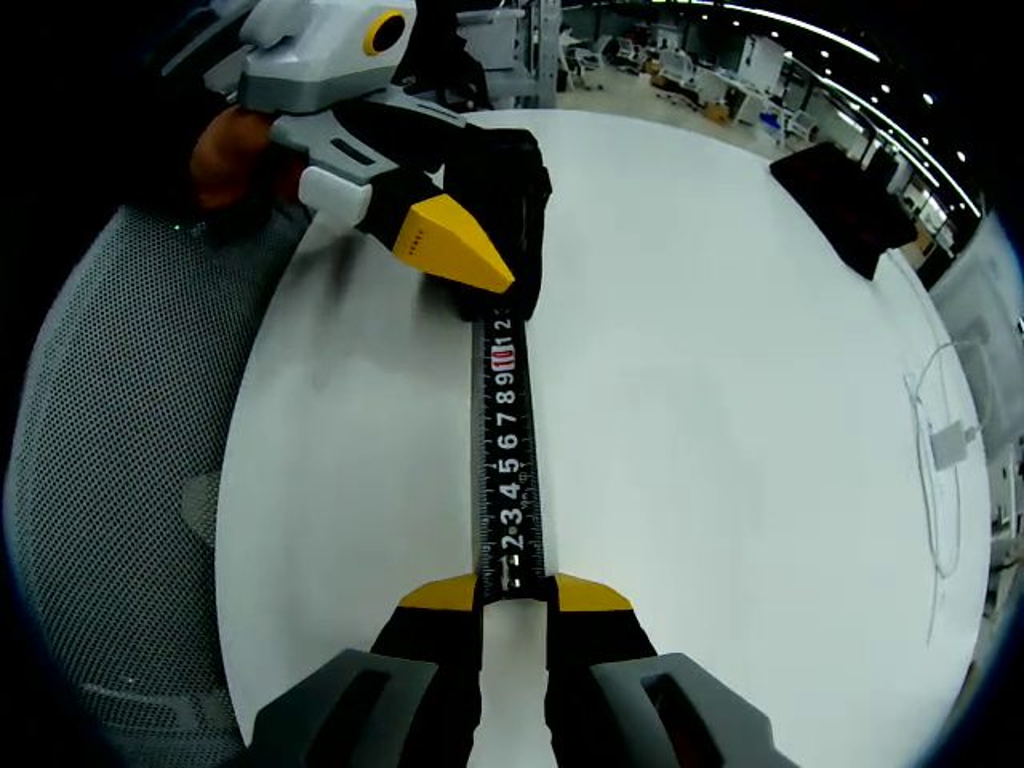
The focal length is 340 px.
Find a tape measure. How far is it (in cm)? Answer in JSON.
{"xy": [509, 535], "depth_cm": 11.1}
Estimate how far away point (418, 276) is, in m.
0.188
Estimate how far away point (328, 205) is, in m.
0.111
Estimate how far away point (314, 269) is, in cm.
19.8
